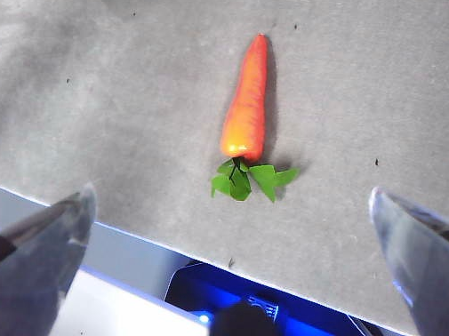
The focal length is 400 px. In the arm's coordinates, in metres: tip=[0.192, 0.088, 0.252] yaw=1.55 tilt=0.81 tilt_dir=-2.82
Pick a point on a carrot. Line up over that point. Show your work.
Carrot: pixel (245, 101)
Going straight down, the gripper lands at: (327, 252)
Offset right in the image ≈ -0.063 m
Offset up in the image ≈ 0.137 m
Image right, in the arm's axes = (cos(yaw), sin(yaw)) = (cos(1.55), sin(1.55)) = (0.021, 1.000)
Image up, in the arm's axes = (-sin(yaw), cos(yaw)) = (-1.000, 0.021)
Move = offset right × image right + offset up × image up = -0.063 × (0.021, 1.000) + 0.137 × (-1.000, 0.021) = (-0.138, -0.060) m
Target = tip + move = (0.192, 0.088) + (-0.138, -0.060) = (0.054, 0.028) m
Distance to move = √((-0.138)² + (-0.060)²) = 0.150 m
Lined up already (within 0.02 m)? 0.150 ≥ 0.02, so no
